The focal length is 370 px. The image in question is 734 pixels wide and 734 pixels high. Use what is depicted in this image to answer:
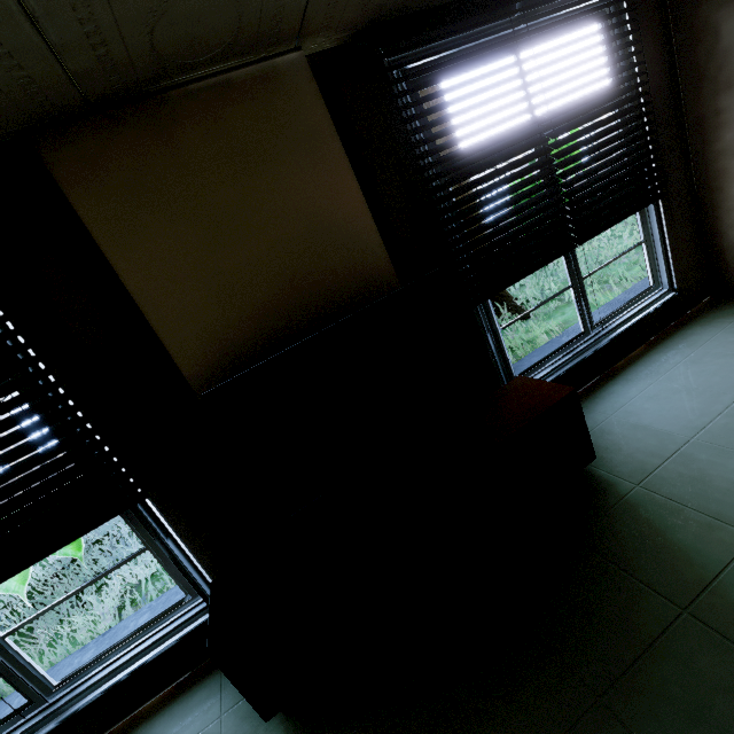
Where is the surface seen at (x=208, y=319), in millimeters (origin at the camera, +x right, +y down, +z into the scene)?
(-817, -245, 1888)

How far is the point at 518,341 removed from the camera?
4.97 meters

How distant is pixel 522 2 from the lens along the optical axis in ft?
7.60

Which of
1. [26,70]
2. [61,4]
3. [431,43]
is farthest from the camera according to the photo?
[431,43]

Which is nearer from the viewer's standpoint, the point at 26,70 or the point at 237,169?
the point at 26,70

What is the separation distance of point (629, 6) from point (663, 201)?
4.68 feet

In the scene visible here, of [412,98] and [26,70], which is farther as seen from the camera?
[412,98]

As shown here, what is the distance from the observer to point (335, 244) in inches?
81.2

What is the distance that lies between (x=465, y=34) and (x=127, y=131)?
79.2 inches

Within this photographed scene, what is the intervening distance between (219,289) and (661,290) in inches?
144

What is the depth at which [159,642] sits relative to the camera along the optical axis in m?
2.13

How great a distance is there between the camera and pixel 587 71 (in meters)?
2.57

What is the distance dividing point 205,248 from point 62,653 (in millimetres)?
4196

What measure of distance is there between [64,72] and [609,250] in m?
8.21

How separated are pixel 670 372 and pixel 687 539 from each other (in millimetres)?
1558

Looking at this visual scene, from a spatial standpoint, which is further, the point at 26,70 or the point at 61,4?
the point at 26,70

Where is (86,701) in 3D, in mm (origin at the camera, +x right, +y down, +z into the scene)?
(-1540, 1836, 2016)

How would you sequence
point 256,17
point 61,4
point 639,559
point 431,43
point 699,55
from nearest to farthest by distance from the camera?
point 61,4 → point 256,17 → point 639,559 → point 431,43 → point 699,55

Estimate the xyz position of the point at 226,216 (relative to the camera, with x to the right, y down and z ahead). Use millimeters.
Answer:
(-707, -759, 1848)

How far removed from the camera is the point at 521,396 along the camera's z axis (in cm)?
226

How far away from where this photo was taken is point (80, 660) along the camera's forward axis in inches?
129

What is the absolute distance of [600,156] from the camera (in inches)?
107

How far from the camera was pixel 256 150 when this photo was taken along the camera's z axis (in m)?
1.85
